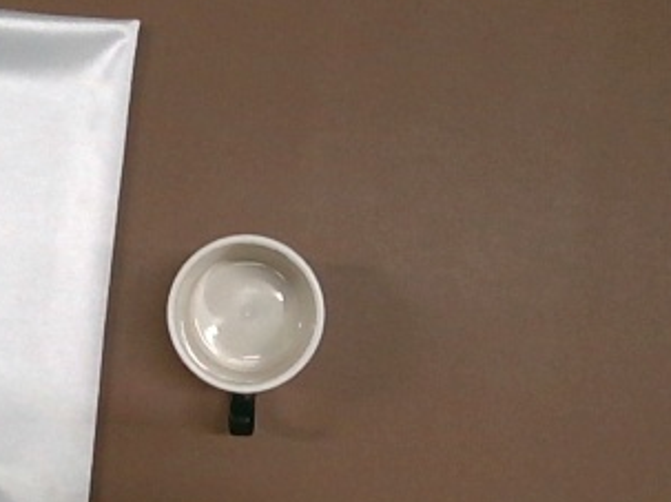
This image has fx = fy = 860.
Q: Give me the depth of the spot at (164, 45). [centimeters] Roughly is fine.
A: 60 cm from the camera.
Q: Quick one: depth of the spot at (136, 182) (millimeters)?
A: Close to 592 mm.
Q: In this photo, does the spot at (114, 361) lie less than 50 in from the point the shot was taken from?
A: Yep.
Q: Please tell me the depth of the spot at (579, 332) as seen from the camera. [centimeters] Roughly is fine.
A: Roughly 61 cm.
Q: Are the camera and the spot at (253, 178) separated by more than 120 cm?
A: Nope.
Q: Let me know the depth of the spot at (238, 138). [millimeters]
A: The spot at (238, 138) sits about 600 mm away.
